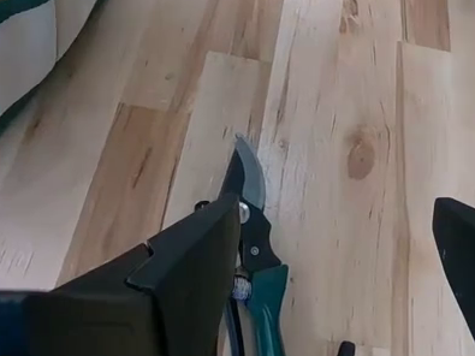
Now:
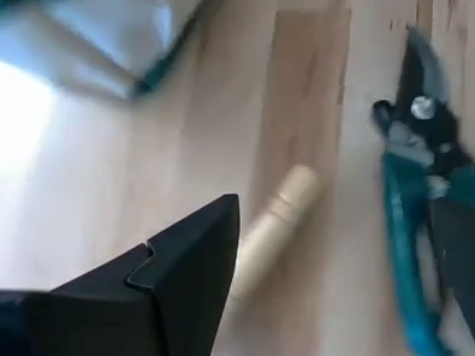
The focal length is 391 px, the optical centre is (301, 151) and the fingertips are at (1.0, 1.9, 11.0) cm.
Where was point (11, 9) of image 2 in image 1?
out of view
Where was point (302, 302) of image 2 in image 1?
out of view
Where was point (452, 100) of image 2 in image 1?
[267, 207]
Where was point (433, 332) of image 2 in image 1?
out of view
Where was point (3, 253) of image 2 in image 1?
out of view
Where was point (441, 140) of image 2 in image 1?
[252, 243]
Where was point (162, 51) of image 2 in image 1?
out of view
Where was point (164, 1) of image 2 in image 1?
out of view
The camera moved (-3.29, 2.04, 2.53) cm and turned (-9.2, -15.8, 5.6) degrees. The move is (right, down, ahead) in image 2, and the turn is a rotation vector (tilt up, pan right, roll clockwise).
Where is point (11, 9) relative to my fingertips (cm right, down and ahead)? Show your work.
Same point in image 1: out of view, so can't triangulate
Estimated depth: about 14.4 cm
Right of the camera: about -10.9 cm
Down from the camera: about -5.3 cm
Offset = (right, down, depth) - fingertips = (-10.9, -5.3, 14.4) - (1.0, 1.9, 11.0) = (-11.9, -7.2, 3.4) cm
Between the fingers? no
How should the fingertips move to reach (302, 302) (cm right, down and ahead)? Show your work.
Same point in image 1: out of view, so can't triangulate
Estimated depth: about 18.5 cm
Right of the camera = (x - centre x) * depth / focal length = (302 - 301) * 18.5 / 391 = 0.0 cm
Down from the camera = (y - centre y) * depth / focal length = (302 - 151) * 18.5 / 391 = 7.1 cm
Offset = (right, down, depth) - fingertips = (0.0, 7.1, 18.5) - (1.0, 1.9, 11.0) = (-1.0, 5.2, 7.5) cm
Between the fingers? no
